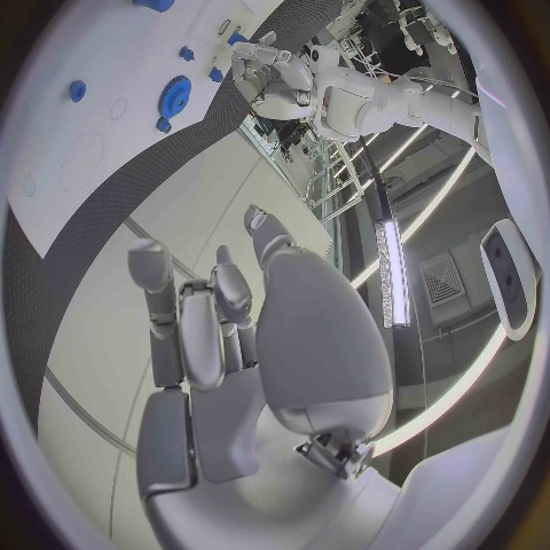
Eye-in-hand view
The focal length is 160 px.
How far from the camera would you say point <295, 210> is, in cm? About 132.1 cm
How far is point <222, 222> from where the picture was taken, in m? About 1.194 m
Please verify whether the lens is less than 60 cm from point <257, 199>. No
